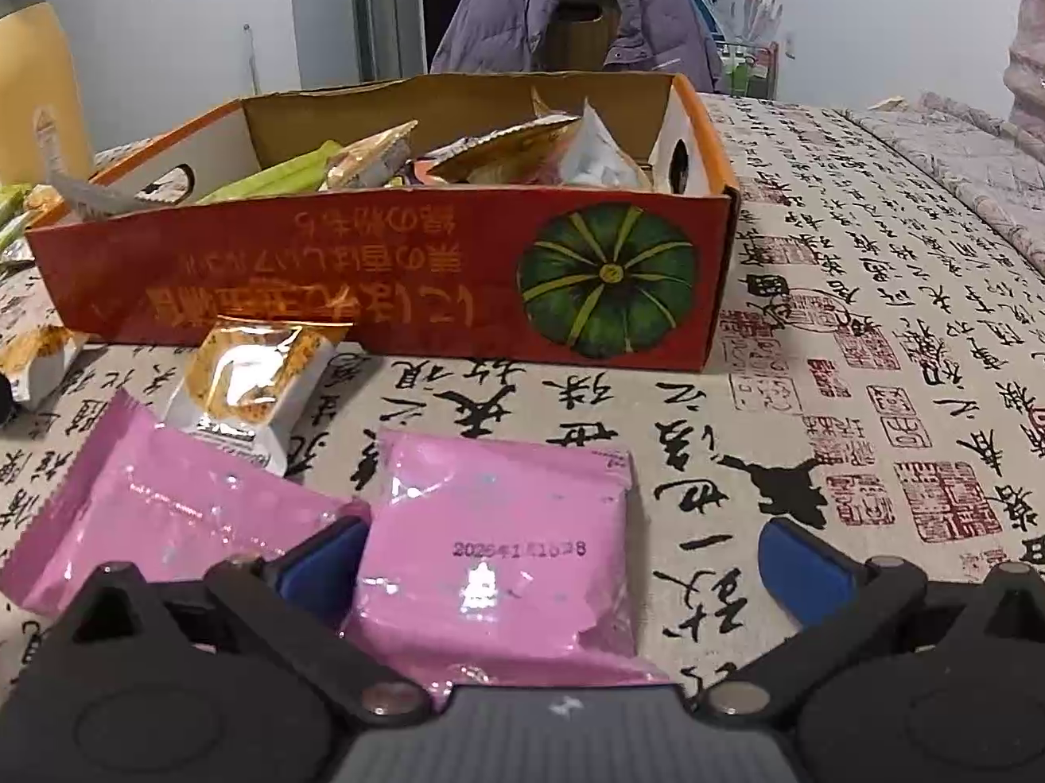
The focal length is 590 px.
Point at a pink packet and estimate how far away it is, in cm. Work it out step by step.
Location: (495, 552)
Edge pixels: (364, 552), (628, 575)
Span in the image = sqrt((628 - 364)**2 + (575 - 552)**2) = 265 px
True span ~ 5.5 cm
Depth = focal length * true span / span in the image = 590 * 5.5 / 265 = 12.2 cm
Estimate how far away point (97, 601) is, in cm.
6.2
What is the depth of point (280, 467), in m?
0.171
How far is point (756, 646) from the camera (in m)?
0.129
